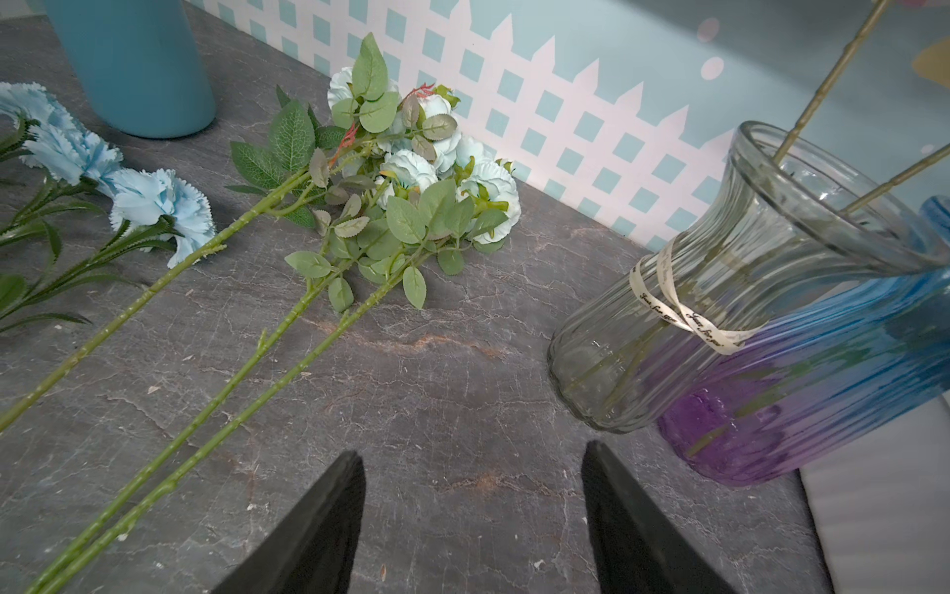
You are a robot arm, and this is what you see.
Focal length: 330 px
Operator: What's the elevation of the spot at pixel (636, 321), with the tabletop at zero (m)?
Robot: 0.111
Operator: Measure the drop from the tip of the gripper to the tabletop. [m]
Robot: 0.156
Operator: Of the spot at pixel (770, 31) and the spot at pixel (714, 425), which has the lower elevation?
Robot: spot at pixel (714, 425)
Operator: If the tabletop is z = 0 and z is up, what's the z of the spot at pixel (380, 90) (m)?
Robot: 0.109
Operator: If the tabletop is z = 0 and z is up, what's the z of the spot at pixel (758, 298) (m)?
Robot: 0.164
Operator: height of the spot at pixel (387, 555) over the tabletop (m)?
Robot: 0.000
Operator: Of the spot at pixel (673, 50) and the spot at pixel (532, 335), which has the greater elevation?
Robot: spot at pixel (673, 50)
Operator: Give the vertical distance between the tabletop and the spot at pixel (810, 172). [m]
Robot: 0.208
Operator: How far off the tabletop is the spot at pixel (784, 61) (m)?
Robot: 0.226
